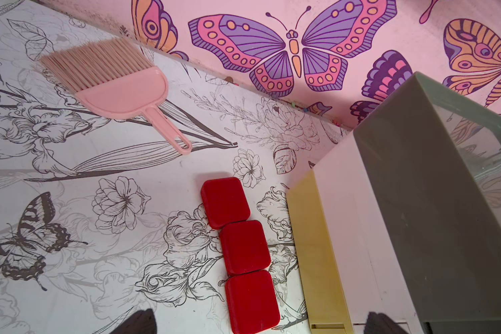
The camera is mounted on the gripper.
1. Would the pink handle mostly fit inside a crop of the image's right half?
no
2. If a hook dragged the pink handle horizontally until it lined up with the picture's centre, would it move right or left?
right
